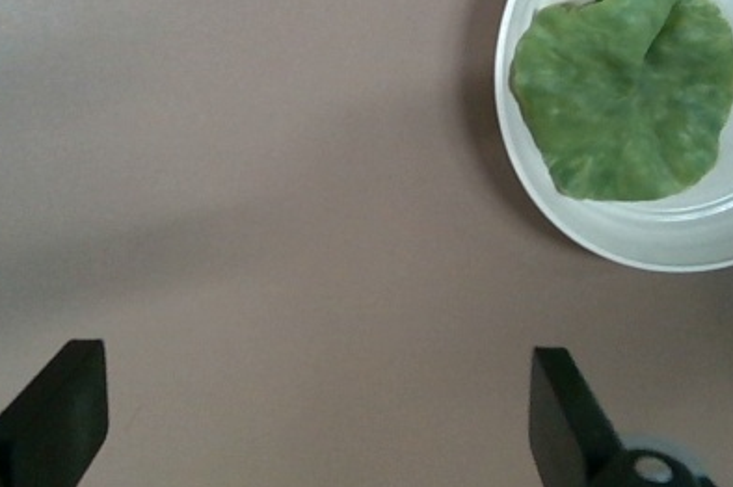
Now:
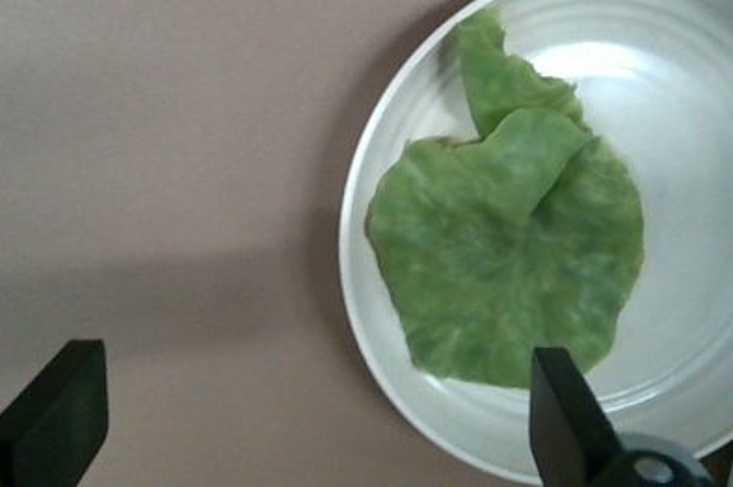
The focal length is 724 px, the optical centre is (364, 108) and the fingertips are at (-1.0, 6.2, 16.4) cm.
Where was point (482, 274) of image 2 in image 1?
[608, 110]
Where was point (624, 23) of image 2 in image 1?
out of view
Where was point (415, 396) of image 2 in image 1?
[563, 213]
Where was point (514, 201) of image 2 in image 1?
[630, 46]
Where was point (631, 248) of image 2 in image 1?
[727, 76]
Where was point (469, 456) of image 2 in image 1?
[612, 254]
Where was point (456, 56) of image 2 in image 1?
out of view
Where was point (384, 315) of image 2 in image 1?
[531, 152]
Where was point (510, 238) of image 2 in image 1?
[628, 78]
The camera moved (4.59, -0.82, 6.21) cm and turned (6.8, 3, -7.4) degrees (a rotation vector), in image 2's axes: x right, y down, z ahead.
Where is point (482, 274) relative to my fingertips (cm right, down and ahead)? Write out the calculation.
Same point in image 1: (608, 110)
Lens distortion: small
With the camera's turn undone = (608, 110) rotated by (-6.8, -3, 7.4) degrees = (561, 224)
Shift in x = 561 - 482 = 79 px
Pixels from centre = 561 - 364 = 197 px
Depth = (focal length * move right - pixels from centre * move ahead) / shift = (724 * 4.59 - 197 * 6.21) / 79 = (3323.16 - 1223.37) / 79 = 2099.79 / 79 = 26.6 cm
Right of the camera = (x - centre x) * depth / focal length = (482 - 364) * 26.6 / 724 = 4.3 cm
Down from the camera = (y - centre y) * depth / focal length = (274 - 108) * 26.6 / 724 = 6.1 cm
Offset = (right, down, depth) - fingertips = (4.3, 6.1, 26.6) - (-1.0, 6.2, 16.4) = (5.3, -0.1, 10.2) cm
Between the fingers? no
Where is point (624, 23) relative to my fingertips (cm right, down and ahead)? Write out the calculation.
Same point in image 1: out of view, so can't triangulate
Estimated depth ~ 26.6 cm
Right of the camera = (x - centre x) * depth / focal length = (624 - 364) * 26.6 / 724 = 9.6 cm
Down from the camera = (y - centre y) * depth / focal length = (23 - 108) * 26.6 / 724 = -3.1 cm
Offset = (right, down, depth) - fingertips = (9.6, -3.1, 26.6) - (-1.0, 6.2, 16.4) = (10.6, -9.3, 10.2) cm
Between the fingers? no
